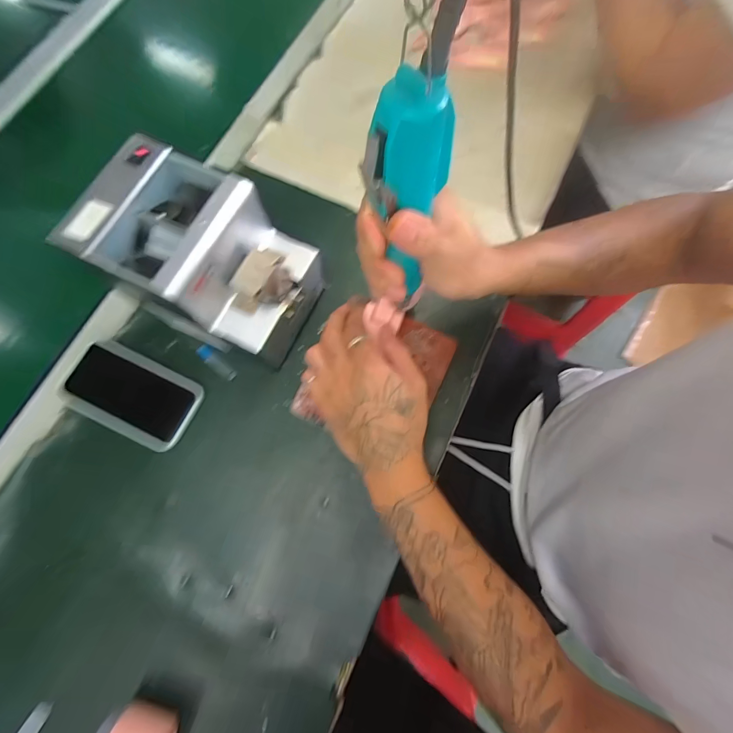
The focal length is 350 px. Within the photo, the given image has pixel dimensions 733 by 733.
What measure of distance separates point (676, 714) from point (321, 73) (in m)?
0.748

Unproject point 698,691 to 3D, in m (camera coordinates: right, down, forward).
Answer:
(0.193, 0.189, 0.205)

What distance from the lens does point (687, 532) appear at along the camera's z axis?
236 mm

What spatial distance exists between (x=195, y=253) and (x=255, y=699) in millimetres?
410

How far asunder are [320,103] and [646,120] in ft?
1.568

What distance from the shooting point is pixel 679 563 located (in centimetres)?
23.6

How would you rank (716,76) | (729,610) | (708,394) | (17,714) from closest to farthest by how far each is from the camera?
(729,610) → (708,394) → (17,714) → (716,76)

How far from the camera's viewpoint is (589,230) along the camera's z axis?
328mm

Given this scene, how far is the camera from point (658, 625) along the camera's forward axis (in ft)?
0.791

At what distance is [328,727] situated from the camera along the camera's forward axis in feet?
1.056

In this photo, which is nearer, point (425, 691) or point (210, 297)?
point (210, 297)

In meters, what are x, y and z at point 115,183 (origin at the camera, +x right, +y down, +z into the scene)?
(-0.217, -0.159, 0.305)

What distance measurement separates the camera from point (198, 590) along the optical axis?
1.164 ft

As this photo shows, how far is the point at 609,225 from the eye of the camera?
328mm

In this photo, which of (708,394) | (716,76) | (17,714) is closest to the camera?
(708,394)

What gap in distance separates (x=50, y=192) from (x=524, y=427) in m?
1.529

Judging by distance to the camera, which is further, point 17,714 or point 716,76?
point 716,76

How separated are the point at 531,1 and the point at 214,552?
0.877m

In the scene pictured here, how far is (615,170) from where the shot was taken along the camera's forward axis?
584 mm

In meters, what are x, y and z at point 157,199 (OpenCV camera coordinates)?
(-0.191, -0.153, 0.321)

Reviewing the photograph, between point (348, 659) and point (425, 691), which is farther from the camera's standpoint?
point (425, 691)

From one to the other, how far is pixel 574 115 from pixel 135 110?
4.249 ft

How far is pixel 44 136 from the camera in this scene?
1.022 meters
